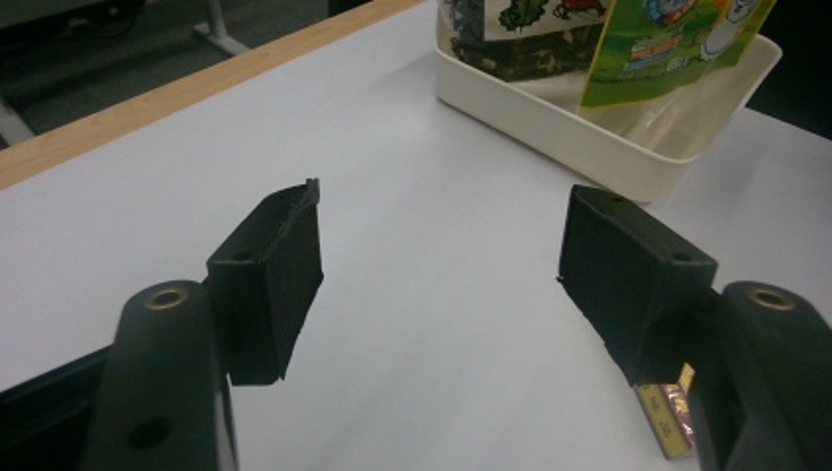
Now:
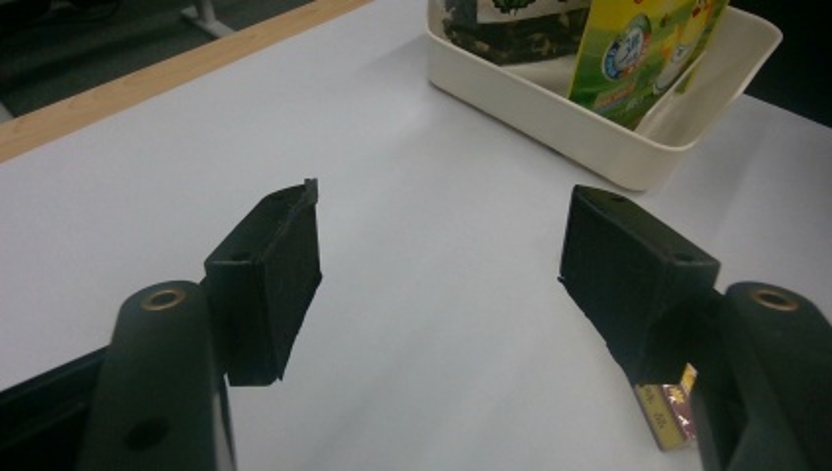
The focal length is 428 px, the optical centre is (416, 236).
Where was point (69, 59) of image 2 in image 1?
[86, 75]
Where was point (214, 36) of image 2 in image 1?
[228, 53]
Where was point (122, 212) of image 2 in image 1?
[142, 224]
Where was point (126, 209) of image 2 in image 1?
[146, 220]
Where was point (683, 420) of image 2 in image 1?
[687, 429]
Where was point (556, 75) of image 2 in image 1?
[561, 90]
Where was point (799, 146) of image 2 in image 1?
[803, 158]
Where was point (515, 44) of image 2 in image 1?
[521, 60]
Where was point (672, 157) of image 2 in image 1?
[675, 170]
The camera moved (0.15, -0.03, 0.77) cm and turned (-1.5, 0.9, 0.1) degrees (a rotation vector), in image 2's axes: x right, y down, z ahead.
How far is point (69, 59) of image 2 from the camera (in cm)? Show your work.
In image 1: (86, 75)
Lens distortion: small
Without the rotation = (86, 75) rotated by (1.5, -0.9, -0.1) degrees = (71, 61)
Disparity in x = 71 - 69 = 2 px, too small to triangulate
Depth ~ 145.6 cm
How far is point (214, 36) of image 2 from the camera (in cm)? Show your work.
In image 1: (228, 53)
Lens distortion: small
Without the rotation = (228, 53) rotated by (1.5, -0.9, -0.1) degrees = (217, 39)
Disparity in x = 217 - 214 = 3 px, too small to triangulate
Depth ~ 160.9 cm
